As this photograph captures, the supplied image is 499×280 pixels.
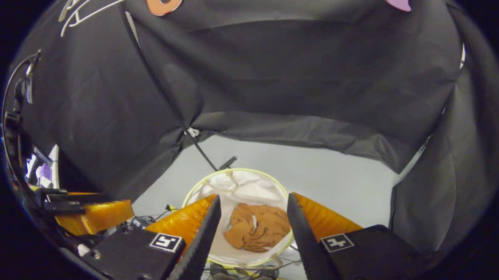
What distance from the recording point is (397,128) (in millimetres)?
794

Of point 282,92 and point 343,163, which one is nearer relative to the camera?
point 282,92

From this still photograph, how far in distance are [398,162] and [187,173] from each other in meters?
1.58

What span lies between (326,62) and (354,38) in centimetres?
19.2

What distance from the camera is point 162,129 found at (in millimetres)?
1116

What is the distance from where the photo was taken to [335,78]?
70.1 cm

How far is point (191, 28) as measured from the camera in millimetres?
640

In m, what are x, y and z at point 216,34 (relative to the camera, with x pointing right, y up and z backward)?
(-0.162, 0.564, -0.656)

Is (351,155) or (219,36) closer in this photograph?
(219,36)

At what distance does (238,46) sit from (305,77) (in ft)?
1.21

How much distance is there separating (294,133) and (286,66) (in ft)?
1.91

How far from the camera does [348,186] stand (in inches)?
39.89

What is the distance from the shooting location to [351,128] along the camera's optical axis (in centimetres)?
101.0

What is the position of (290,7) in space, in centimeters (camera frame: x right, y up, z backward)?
(15.6, 58.6, -46.2)

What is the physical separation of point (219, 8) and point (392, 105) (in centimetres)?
105.7

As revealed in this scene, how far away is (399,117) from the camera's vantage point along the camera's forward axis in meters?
0.73

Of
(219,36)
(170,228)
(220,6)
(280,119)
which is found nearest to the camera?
(170,228)

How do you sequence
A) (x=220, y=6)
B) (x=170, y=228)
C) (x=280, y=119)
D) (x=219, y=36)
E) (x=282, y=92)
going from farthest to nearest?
(x=280, y=119), (x=282, y=92), (x=219, y=36), (x=220, y=6), (x=170, y=228)

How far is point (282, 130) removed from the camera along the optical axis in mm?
1184

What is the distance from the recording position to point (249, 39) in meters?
0.65

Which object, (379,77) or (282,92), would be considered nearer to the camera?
(379,77)

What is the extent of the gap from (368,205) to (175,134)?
145.6 centimetres

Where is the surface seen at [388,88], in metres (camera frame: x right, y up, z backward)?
(0.706, 0.283, -0.616)
